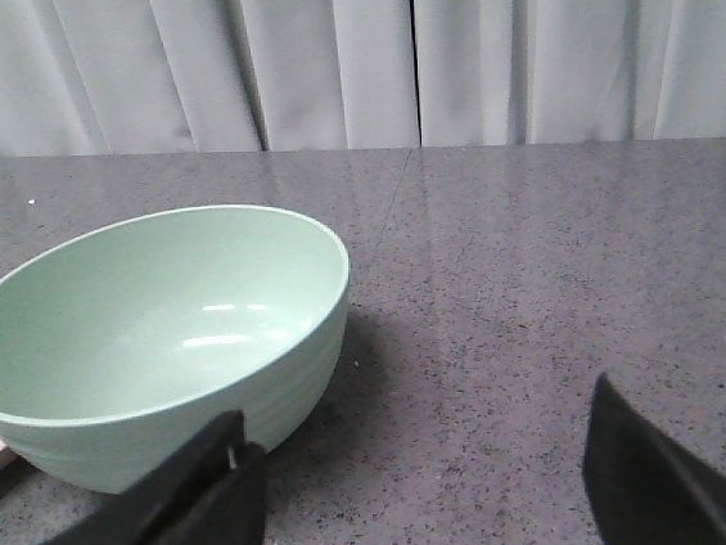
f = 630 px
Operator: How far is the bowl near (161, 321) in front of your fingers, counting only the direction they point?
Robot: Around 11.0 in.
Operator: In the left-right direction, how far is the bowl near (161, 321) from the fingers?
Robot: Left: 6.5 in.
